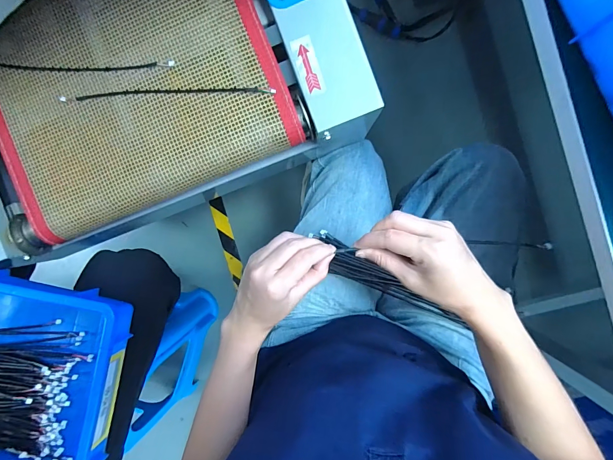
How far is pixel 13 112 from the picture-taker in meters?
0.415

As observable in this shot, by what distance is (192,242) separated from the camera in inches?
41.94

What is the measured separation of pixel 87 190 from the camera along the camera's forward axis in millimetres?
431

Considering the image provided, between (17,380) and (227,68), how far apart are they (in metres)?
0.552

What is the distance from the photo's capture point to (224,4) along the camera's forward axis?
0.408 meters

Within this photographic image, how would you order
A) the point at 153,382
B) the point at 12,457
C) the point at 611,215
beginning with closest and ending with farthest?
the point at 611,215
the point at 12,457
the point at 153,382

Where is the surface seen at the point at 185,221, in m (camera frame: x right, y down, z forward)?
(-0.392, -0.027, 1.031)

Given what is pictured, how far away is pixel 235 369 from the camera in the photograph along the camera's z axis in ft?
1.066

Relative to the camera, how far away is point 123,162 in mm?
436

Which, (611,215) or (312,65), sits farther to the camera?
(312,65)

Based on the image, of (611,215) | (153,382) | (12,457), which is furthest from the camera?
(153,382)

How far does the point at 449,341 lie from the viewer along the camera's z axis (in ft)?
1.508

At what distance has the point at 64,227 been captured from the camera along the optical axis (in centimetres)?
43.3

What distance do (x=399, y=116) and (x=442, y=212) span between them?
0.589 metres

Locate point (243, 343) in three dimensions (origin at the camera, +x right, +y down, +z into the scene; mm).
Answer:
(-63, 111, 319)

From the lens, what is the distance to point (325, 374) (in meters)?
0.315

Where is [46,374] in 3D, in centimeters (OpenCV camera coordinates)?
(-38.0, 21.1, 45.8)

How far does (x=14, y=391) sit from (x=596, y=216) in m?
0.751

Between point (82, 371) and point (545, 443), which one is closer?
point (545, 443)

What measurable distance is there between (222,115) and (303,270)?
25.2 centimetres

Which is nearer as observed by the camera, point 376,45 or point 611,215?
point 611,215

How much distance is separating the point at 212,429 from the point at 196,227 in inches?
32.00

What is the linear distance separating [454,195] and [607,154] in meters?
0.201
